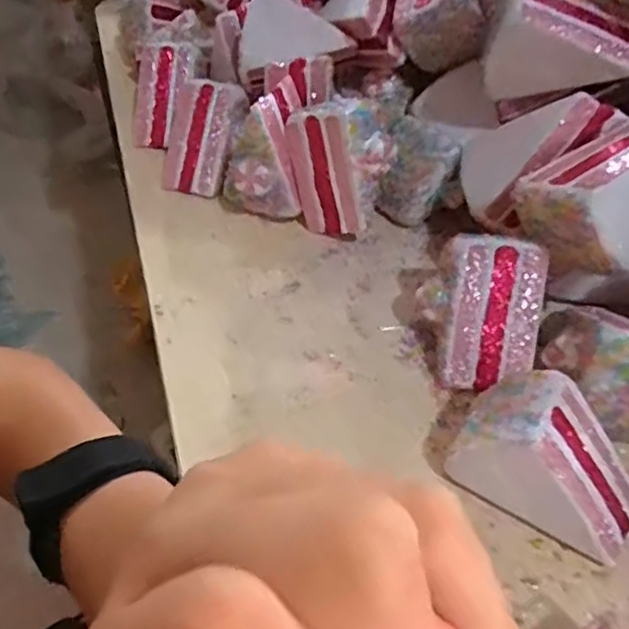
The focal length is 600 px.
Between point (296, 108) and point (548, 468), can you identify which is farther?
point (296, 108)

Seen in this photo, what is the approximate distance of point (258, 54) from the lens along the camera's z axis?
0.454 metres

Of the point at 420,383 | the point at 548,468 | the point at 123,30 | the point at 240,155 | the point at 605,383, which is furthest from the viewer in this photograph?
the point at 123,30

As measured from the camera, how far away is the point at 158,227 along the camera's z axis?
1.488 feet

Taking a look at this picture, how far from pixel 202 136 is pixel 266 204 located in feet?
0.262

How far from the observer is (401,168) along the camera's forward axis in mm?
449

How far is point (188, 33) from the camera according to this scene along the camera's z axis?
54.4cm

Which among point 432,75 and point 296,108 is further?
point 432,75

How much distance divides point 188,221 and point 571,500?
0.307 meters

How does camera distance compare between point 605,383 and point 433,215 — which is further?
point 433,215

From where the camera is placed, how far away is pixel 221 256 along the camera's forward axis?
0.433 meters

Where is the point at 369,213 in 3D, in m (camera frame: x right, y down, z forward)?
(0.034, -0.070, 0.435)

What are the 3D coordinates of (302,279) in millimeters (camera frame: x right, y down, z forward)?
(-11, -24, 427)

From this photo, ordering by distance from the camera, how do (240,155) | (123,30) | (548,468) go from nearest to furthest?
(548,468) < (240,155) < (123,30)

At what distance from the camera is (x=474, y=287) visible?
1.207 feet

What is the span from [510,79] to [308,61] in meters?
0.136

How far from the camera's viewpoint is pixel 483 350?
1.219ft

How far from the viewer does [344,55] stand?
0.462m

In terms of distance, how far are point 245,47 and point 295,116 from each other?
0.082 metres

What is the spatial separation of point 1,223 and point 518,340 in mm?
1525

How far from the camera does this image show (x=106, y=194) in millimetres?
1686

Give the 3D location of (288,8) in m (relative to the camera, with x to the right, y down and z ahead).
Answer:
(-0.021, -0.215, 0.432)

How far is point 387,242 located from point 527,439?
204 millimetres
